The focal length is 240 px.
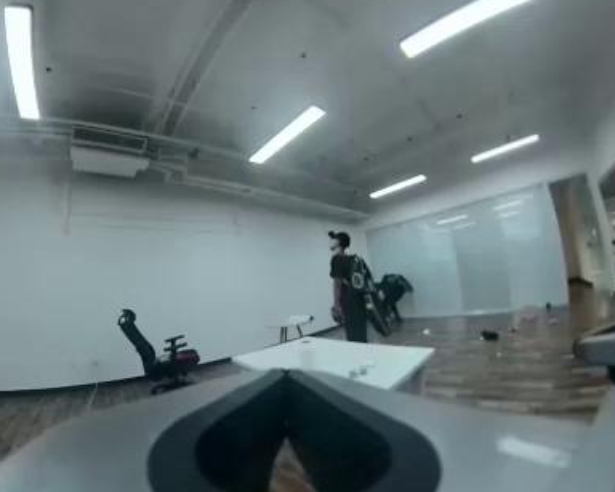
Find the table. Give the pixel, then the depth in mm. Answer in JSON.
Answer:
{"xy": [338, 362], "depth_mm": 1006}

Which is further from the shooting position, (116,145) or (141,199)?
(141,199)

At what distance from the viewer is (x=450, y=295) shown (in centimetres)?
451.2

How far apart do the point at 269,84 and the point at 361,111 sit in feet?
4.753

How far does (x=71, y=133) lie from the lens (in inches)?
66.56

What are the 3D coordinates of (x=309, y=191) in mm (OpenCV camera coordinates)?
(57, -1102, 4875)

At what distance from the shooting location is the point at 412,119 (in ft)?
11.924

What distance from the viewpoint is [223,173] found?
357.1 cm

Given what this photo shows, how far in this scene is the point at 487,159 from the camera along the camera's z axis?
408.5cm

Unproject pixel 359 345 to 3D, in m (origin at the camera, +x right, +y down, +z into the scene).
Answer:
(0.287, 0.530, 1.246)

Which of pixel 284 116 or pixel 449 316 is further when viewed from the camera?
pixel 449 316

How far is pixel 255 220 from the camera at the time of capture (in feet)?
13.199

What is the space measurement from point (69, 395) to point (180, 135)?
3634mm

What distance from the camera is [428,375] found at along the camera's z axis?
2122mm

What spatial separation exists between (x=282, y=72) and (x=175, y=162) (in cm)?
167.7

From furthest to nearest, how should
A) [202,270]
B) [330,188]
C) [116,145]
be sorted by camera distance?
[330,188] → [202,270] → [116,145]

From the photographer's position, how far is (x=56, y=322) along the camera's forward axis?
1794 mm

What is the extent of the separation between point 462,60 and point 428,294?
4.117 meters
